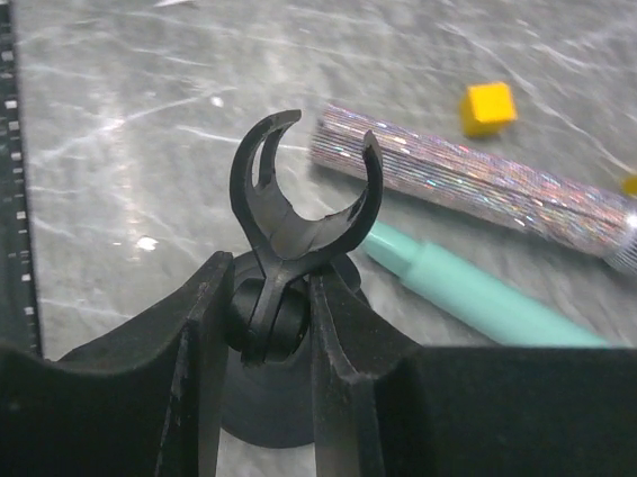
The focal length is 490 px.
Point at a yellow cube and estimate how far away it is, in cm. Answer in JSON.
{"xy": [486, 105], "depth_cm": 30.9}
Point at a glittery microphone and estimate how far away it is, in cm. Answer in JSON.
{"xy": [635, 230], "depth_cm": 27.1}
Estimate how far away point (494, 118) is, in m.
0.307
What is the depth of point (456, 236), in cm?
31.4
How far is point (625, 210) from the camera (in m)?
0.275
